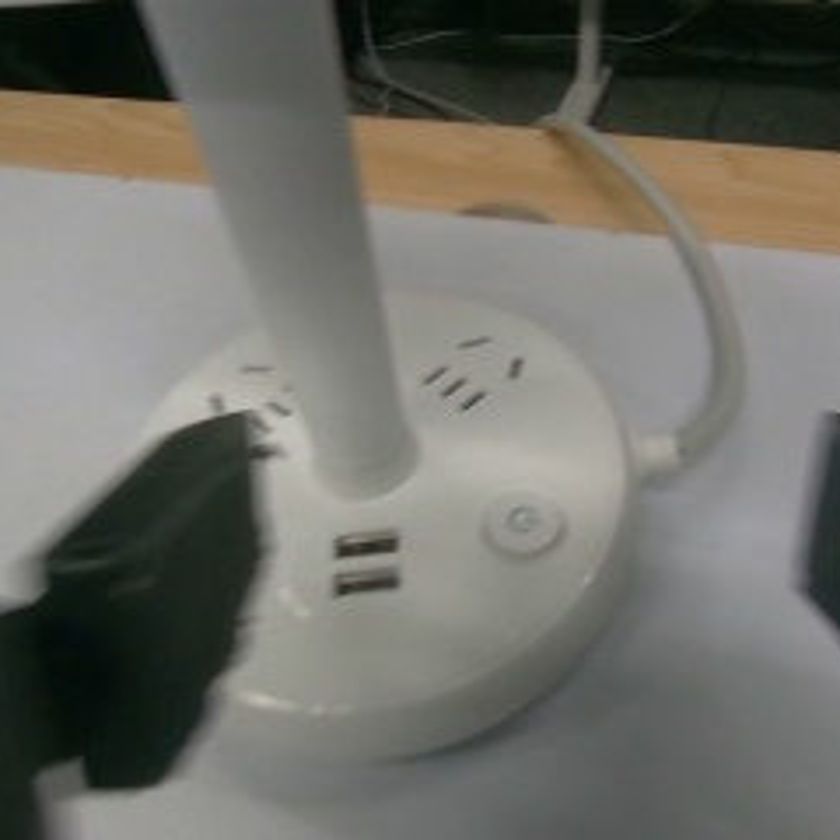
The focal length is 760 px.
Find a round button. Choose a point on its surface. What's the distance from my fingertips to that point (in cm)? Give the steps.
Where the fingertips would meet: pixel (516, 477), depth ≈ 11.2 cm
Round button: pixel (523, 516), depth ≈ 15.6 cm
Forward = object depth - fingertip depth = 15.6 - 11.2 = 4.4 cm
Right of the fingertips ≈ 0.5 cm
Down from the fingertips ≈ 1.1 cm
Total distance = √(forward² + right² + down²) = √(4.4² + 0.5² + 1.1²) = 4.6 cm
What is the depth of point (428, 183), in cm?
33.2
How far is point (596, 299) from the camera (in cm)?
24.5
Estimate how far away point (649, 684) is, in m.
0.164
